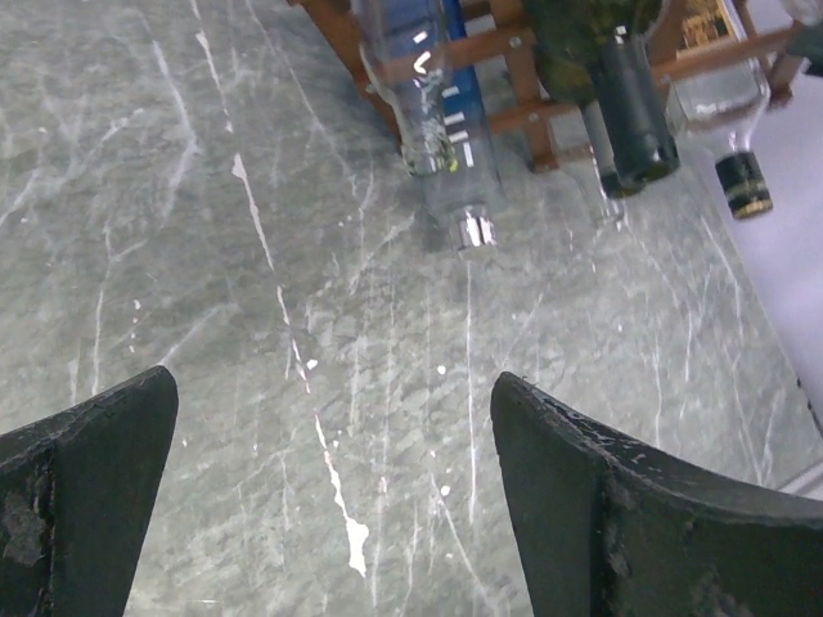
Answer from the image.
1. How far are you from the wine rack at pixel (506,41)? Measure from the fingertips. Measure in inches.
12.6 inches
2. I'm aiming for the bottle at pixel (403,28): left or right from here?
Right
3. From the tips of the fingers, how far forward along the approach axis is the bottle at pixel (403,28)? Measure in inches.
11.1 inches
